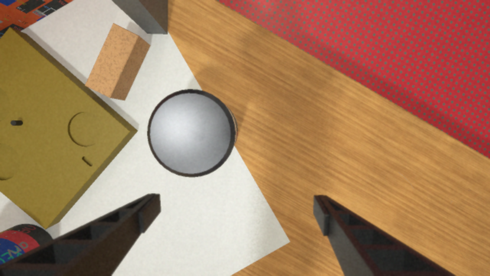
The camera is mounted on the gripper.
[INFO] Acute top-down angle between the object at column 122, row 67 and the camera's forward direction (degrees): 30
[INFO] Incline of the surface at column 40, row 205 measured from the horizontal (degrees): 0
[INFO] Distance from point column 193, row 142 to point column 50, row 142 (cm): 19.9
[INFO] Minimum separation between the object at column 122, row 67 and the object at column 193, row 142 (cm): 7.0
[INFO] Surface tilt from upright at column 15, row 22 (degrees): 0
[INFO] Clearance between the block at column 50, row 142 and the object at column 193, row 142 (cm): 4.9
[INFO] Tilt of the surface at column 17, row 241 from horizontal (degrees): 90
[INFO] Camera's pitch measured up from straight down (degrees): 3
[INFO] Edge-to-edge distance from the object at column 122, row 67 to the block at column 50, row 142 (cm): 0.9
